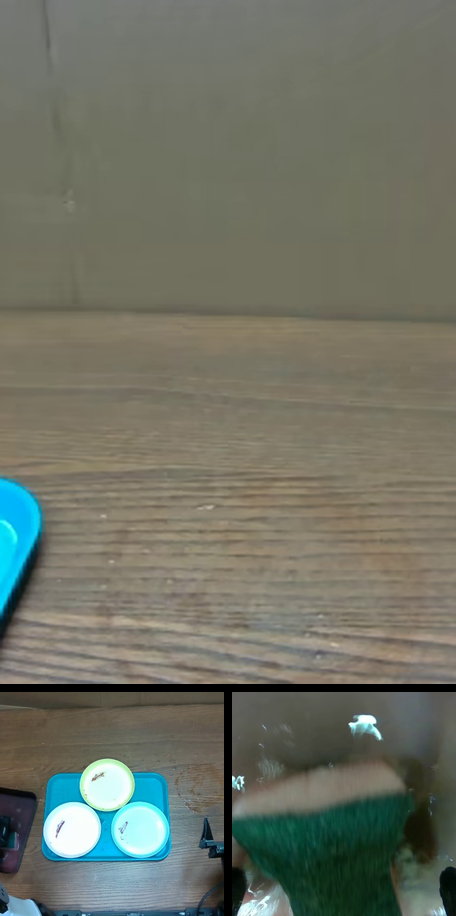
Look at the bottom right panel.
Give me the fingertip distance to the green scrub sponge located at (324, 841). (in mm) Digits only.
29
